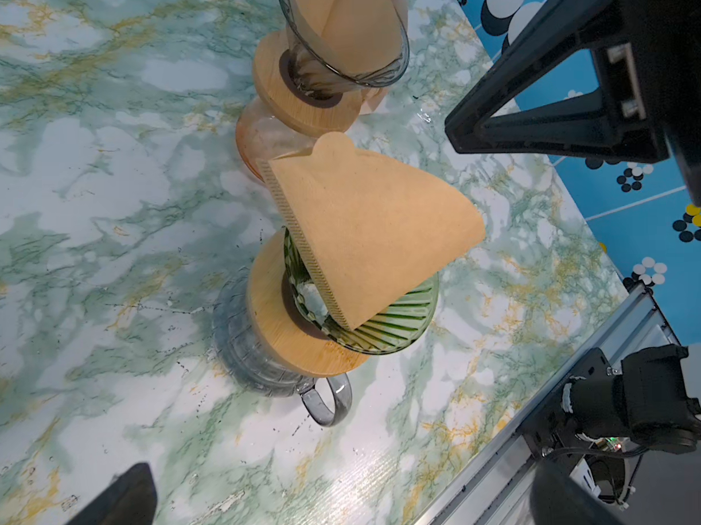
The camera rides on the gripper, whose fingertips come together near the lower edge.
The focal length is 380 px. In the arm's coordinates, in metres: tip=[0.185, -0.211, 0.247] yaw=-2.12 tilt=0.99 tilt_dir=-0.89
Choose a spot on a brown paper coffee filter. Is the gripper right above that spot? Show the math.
Brown paper coffee filter: pixel (369, 240)
Where the gripper would land: (192, 466)
Gap right in the image ~ 0.037 m
Gap up in the image ~ 0.089 m
Image right, in the arm's axes = (cos(yaw), sin(yaw)) = (cos(-2.12), sin(-2.12)) = (-0.522, -0.853)
Image up, in the arm's axes = (-sin(yaw), cos(yaw)) = (0.853, -0.522)
Move = gap right * image right + gap up * image up = 0.037 * (-0.522, -0.853) + 0.089 * (0.853, -0.522) = (0.057, -0.078) m
New position = tip + move = (0.185, -0.211) + (0.057, -0.078) = (0.242, -0.289) m
Distance to move = sqrt(0.057**2 + (-0.078)**2) = 0.097 m
Lined up (within 0.02 m)? 0.097 >= 0.02, so no
